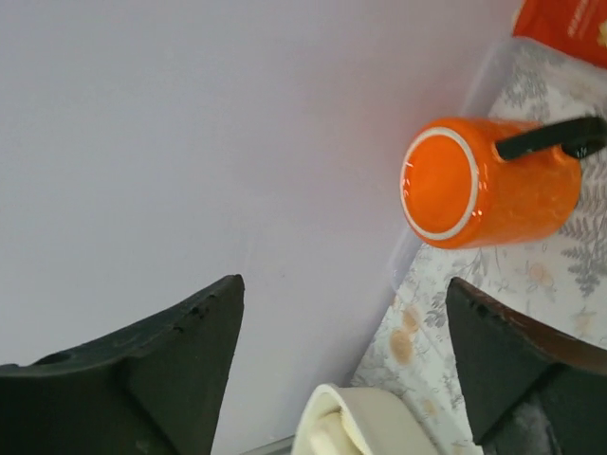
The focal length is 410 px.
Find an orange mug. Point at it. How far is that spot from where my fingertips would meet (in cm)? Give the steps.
Where the fingertips would meet: pixel (342, 283), depth ≈ 14.9 cm
Orange mug: pixel (489, 180), depth ≈ 22.3 cm
Ahead = object depth − fingertip depth = 22.3 − 14.9 = 7.4 cm
Right of the fingertips ≈ 8.0 cm
Down from the fingertips ≈ -4.7 cm
Total distance = √(ahead² + right² + down²) = √(7.4² + 8.0² + (-4.7)²) = 11.9 cm
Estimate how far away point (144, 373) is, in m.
0.078
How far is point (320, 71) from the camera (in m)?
0.241
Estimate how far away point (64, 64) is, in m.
0.179
